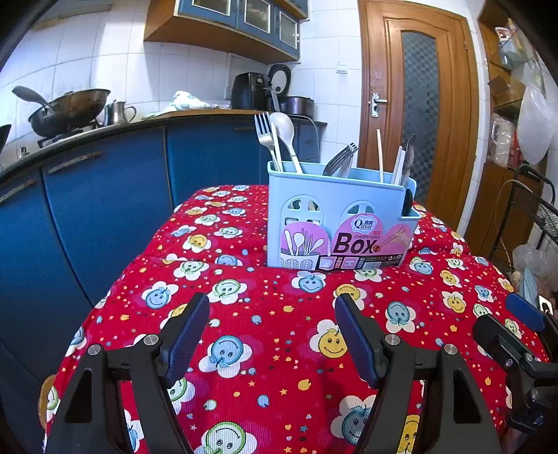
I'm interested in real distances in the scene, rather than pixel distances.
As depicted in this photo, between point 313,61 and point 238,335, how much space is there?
1782 mm

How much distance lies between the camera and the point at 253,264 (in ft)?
0.90

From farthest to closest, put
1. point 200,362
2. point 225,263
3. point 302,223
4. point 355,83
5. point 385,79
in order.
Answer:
point 355,83 → point 385,79 → point 225,263 → point 302,223 → point 200,362

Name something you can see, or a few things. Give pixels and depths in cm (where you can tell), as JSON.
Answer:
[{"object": "red smiley cloth", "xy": [279, 335], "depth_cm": 16.5}, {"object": "wooden door", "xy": [417, 104], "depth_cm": 96.2}, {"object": "metal rack", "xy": [529, 209]}, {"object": "fork", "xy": [264, 137], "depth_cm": 25.0}, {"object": "wok", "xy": [69, 110]}, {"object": "light blue utensil box", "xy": [340, 223], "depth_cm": 21.3}]

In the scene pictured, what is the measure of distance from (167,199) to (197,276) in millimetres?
483

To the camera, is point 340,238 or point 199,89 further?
point 199,89

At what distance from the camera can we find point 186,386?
0.388ft

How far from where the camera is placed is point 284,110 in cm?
126.1

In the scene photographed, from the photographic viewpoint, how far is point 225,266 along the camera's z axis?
0.24m

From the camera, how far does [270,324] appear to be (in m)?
0.17

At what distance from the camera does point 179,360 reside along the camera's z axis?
6.8 centimetres

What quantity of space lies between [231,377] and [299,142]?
1.28 meters

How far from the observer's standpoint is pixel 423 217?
0.39m

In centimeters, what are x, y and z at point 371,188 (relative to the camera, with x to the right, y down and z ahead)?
(9.6, -5.1, 19.3)

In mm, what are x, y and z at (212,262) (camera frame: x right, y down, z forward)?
(-79, 30, 268)

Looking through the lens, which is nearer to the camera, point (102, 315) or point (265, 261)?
point (102, 315)

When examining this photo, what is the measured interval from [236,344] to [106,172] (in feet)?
1.75

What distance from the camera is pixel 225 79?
1.12m
